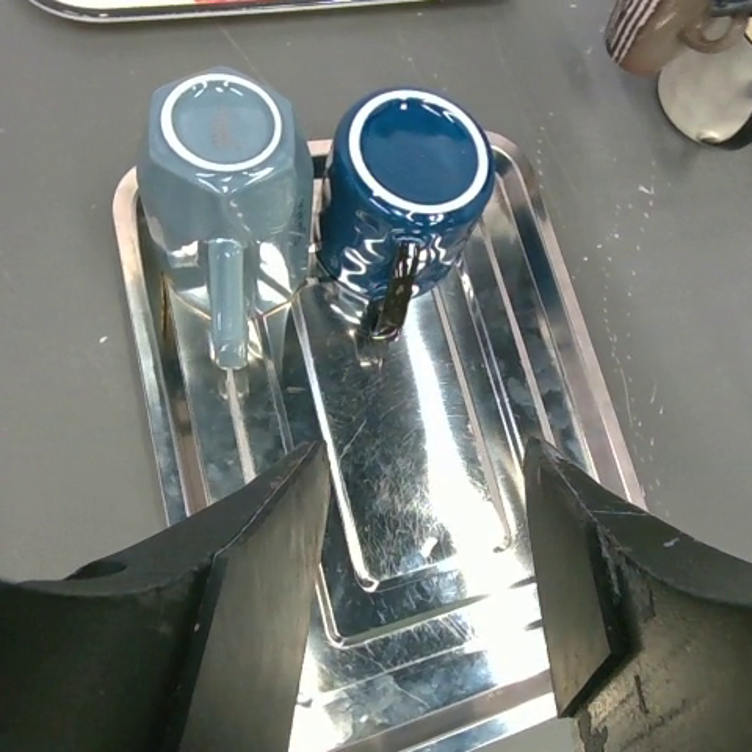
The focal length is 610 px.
If the image were flipped vertically, which would be further left, the grey-blue mug at (226,171) or the dark blue mug at (409,171)?
a: the dark blue mug
b: the grey-blue mug
-> b
Suppose the grey-blue mug at (226,171) stays put and the gripper edges left from the camera's view. Does the gap between them shrink?
a: no
b: yes
-> b
